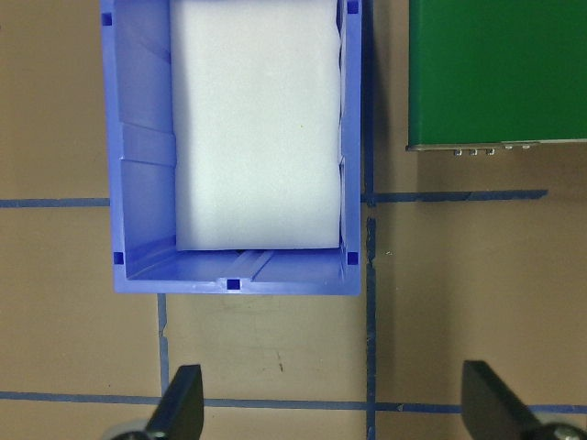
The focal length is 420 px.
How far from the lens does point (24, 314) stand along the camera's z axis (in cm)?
50.8

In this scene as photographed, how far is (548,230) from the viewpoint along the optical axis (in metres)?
0.441

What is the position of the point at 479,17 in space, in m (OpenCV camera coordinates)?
(0.156, -0.174, 0.364)

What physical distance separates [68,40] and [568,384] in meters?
0.664

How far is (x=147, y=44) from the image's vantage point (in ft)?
1.250

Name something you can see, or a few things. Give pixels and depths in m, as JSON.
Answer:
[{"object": "blue bin", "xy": [142, 146], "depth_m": 0.369}]

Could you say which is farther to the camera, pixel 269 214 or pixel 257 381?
pixel 257 381

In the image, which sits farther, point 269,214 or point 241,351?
point 241,351

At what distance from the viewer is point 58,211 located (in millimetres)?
491

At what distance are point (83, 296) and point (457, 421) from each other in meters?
0.450

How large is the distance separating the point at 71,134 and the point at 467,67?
42.0 centimetres

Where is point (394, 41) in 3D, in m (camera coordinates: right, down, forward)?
(0.101, -0.185, 0.439)

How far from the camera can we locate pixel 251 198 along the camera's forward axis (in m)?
0.433

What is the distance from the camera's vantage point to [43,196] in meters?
0.491

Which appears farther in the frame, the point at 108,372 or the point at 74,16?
the point at 108,372

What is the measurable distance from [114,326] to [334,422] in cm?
27.8

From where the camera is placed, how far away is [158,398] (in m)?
0.502

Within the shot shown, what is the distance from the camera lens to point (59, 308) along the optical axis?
0.503 m
